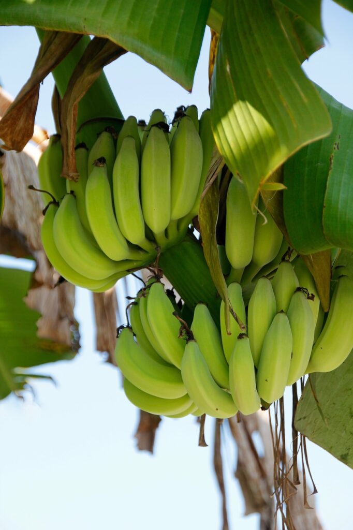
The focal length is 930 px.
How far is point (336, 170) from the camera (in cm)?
108.2
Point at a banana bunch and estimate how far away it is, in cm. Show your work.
Pixel: (124, 196)
Opposite edges: (52, 263), (210, 116)
Size in the image = sqrt((210 - 52)^2 + (263 - 116)^2) = 216 px
Actual size ≈ 29.6 cm
Distance from the camera = focal length * actual size / size in the image = 930 * 29.6 / 216 = 127.4 cm
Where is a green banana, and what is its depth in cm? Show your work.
Pixel: (156, 182)
Opposite edges: (155, 126), (157, 241)
Size in the image = sqrt((157 - 155)^2 + (241 - 126)^2) = 115 px
Actual size ≈ 15.6 cm
Distance from the camera = focal length * actual size / size in the image = 930 * 15.6 / 115 = 126.2 cm
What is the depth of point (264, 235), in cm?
126.4
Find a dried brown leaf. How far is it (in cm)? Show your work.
Pixel: (76, 92)
Opposite edges: (62, 174), (101, 38)
Size in the image = sqrt((101 - 62)^2 + (174 - 38)^2) = 141 px
Actual size ≈ 18.4 cm
Distance from the camera = focal length * actual size / size in the image = 930 * 18.4 / 141 = 121.4 cm
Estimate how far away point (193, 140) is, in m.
1.265
